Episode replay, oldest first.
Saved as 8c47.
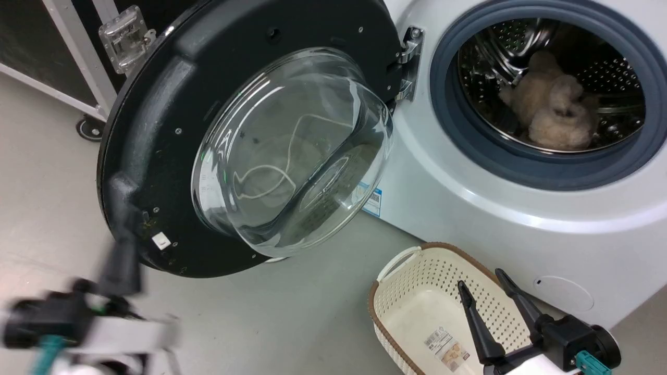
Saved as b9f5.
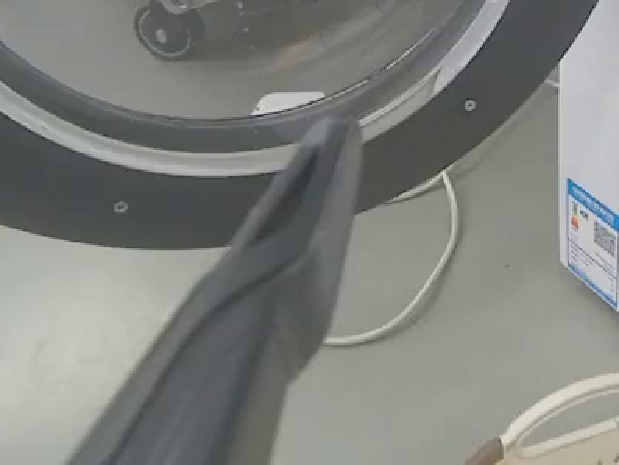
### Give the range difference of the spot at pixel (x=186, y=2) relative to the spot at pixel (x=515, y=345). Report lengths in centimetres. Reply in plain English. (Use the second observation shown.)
-32 centimetres, approximately.

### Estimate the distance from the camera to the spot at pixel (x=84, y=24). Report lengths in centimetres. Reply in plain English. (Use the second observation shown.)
Around 39 centimetres.

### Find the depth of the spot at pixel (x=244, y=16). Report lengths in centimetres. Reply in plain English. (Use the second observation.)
Looks like 40 centimetres.

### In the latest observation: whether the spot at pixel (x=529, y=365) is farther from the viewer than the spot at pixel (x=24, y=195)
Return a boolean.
True

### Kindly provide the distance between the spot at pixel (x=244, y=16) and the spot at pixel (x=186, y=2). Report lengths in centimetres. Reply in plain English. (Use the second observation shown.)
I'd say 3 centimetres.

